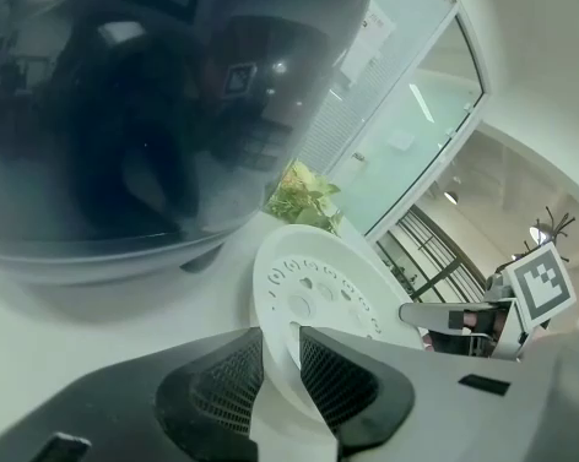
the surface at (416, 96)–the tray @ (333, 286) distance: 1609 millimetres
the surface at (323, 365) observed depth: 80 millimetres
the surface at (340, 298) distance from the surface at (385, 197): 1847 millimetres
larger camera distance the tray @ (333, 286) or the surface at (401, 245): The surface at (401, 245)
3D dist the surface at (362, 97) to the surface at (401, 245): 1498 millimetres
